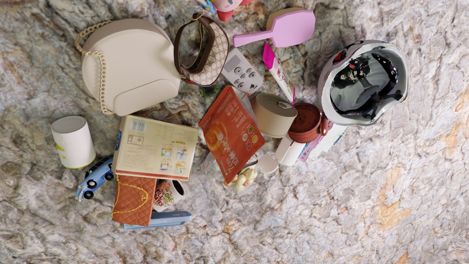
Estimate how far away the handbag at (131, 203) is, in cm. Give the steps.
Edges: (136, 176), (130, 224)
Real size: about 13.8 cm
Size in the image = sqrt((136 - 130)^2 + (224 - 176)^2) = 48 px
Focal length: about 340 px
Depth = focal length * real size / size in the image = 340 * 13.8 / 48 = 97.8 cm
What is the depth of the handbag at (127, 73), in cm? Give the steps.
Edges: (107, 20), (131, 113)
Real size: about 21.9 cm
Size in the image = sqrt((131 - 107)^2 + (113 - 20)^2) = 96 px
Depth = focal length * real size / size in the image = 340 * 21.9 / 96 = 77.6 cm
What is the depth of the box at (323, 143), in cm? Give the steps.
Edges: (336, 124), (304, 162)
Real size: about 17.2 cm
Size in the image = sqrt((336 - 304)^2 + (162 - 124)^2) = 50 px
Depth = focal length * real size / size in the image = 340 * 17.2 / 50 = 117.0 cm
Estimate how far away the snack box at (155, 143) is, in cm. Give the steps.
Edges: (115, 143), (193, 159)
Real size: about 21.2 cm
Size in the image = sqrt((193 - 115)^2 + (159 - 143)^2) = 80 px
Depth = focal length * real size / size in the image = 340 * 21.2 / 80 = 90.1 cm
